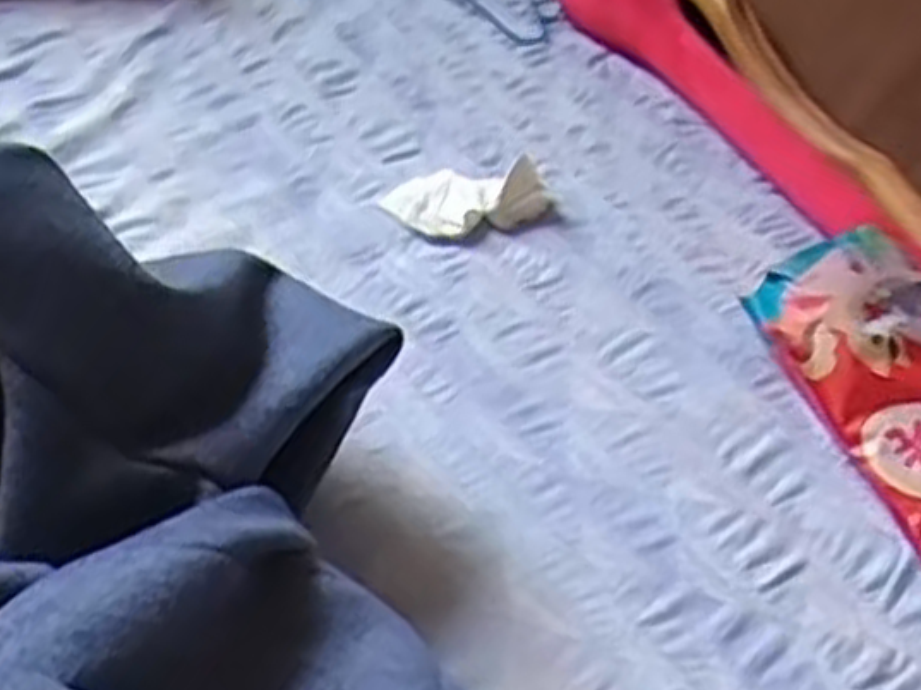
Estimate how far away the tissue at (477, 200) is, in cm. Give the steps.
Opposite edges: (386, 213), (545, 183)
Real span ~ 10.6 cm
Apparent span = sqrt((545 - 386)**2 + (213 - 183)**2) = 162 px
Focal length ~ 1250 px
Depth = focal length * real span / apparent span = 1250 * 10.6 / 162 = 81.8 cm
